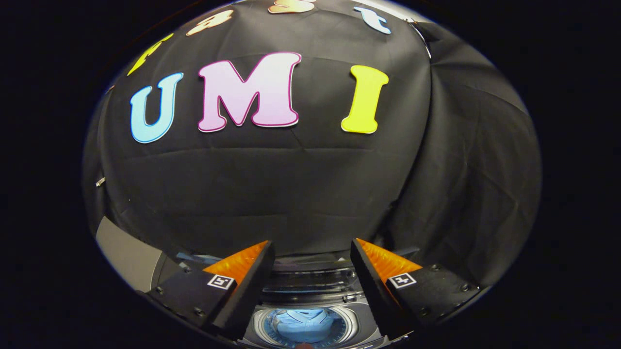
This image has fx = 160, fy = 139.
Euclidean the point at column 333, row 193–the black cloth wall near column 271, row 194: 9.8 inches
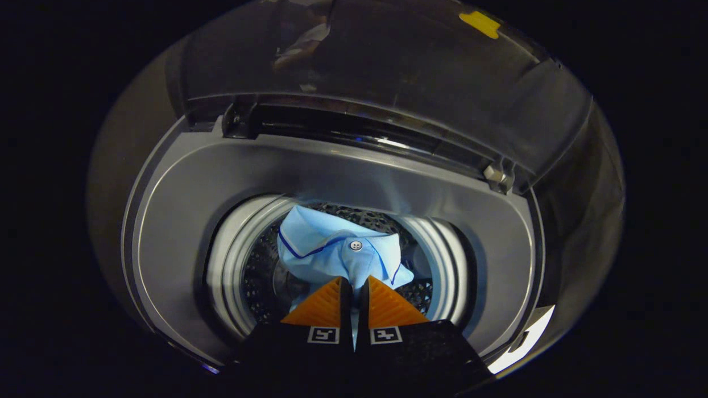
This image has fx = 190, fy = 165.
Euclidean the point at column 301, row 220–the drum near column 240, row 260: 3.1 inches
